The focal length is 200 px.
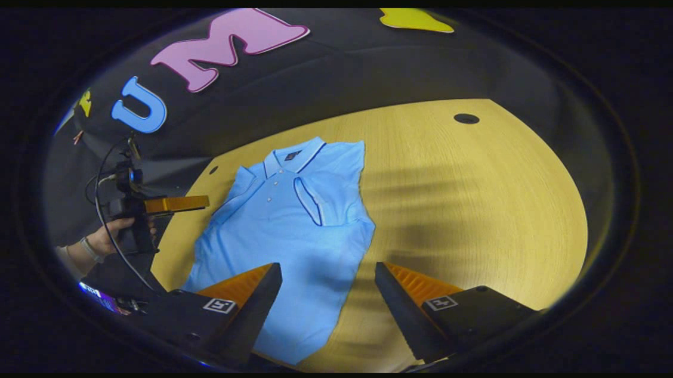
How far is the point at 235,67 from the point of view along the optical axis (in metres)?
0.356

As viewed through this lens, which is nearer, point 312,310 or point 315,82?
point 312,310

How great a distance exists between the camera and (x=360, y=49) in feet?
1.096

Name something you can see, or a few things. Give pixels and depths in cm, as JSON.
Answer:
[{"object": "shirt", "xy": [289, 229], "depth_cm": 31.0}, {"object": "table", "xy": [479, 199], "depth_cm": 22.0}]

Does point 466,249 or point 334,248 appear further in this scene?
point 334,248

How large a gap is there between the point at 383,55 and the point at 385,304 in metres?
0.551

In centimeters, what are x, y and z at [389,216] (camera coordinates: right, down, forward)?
(7.7, 4.5, 26.5)

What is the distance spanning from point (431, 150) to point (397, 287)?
300 mm

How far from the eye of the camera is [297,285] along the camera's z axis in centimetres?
23.0

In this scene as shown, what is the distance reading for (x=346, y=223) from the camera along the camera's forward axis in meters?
0.275

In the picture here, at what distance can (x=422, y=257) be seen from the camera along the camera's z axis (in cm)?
20.6

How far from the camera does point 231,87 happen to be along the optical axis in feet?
1.374

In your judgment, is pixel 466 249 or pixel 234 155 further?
pixel 234 155

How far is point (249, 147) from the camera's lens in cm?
67.0

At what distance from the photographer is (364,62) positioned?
1.214 ft

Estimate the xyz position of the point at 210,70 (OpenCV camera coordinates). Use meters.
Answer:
(-0.347, -0.389, 0.347)

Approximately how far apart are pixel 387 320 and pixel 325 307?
0.080m

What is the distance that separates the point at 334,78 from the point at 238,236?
0.491 metres
